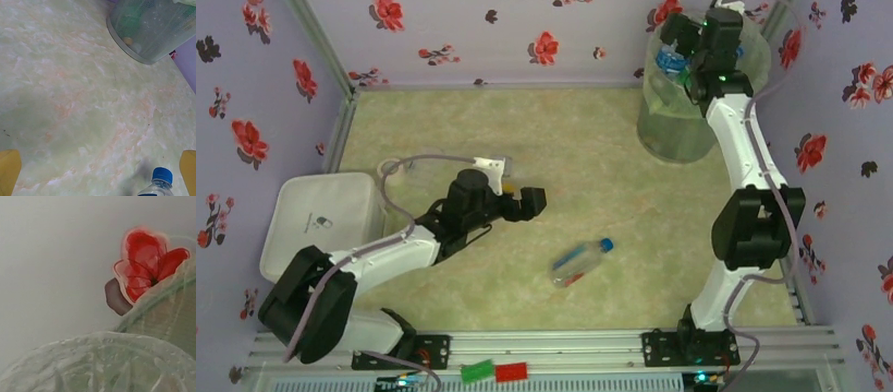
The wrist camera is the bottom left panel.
Query: Need to know if pixel (79, 317) is further from the camera than pixel (59, 232). Answer in JSON.
Result: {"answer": true}
Query: How far off is pixel (181, 248) from whoever took this picture (meters)? Answer in JSON.
Result: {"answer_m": 0.317}
Query: how far away is pixel (76, 304) from the camera in this shot
In meters, please. Answer in JSON.
Result: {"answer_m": 0.346}
Query: depth from camera for pixel (175, 213)
In meters, please. Answer in JSON.
Result: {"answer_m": 0.296}
Query: What distance is pixel (171, 219) from the camera at (meters)? Answer in JSON.
Result: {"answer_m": 0.299}
Query: For this image, determine the depth of pixel (126, 284). In meters, please. Answer in JSON.
Result: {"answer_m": 0.337}
